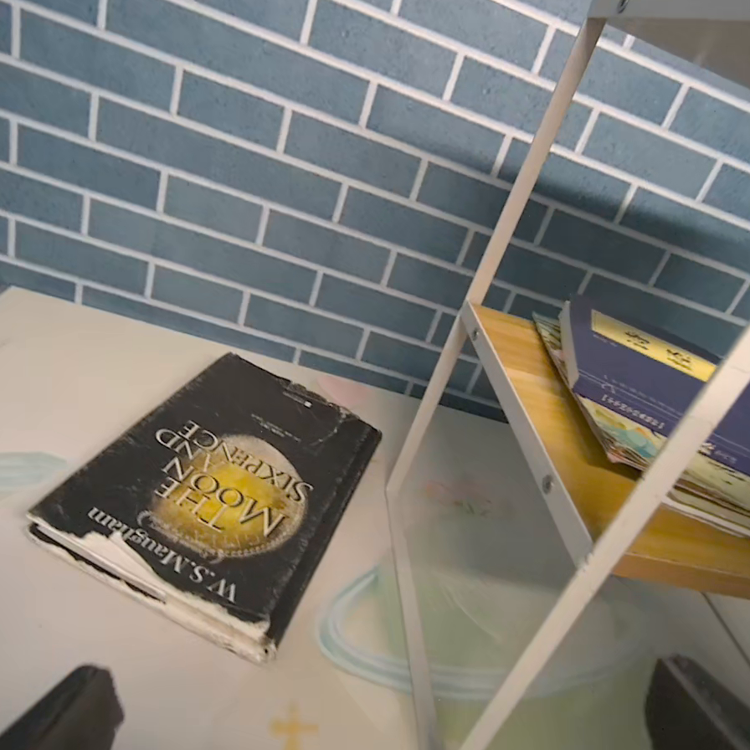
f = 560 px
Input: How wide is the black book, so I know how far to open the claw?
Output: about 14.9 cm
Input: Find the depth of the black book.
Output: about 34.3 cm
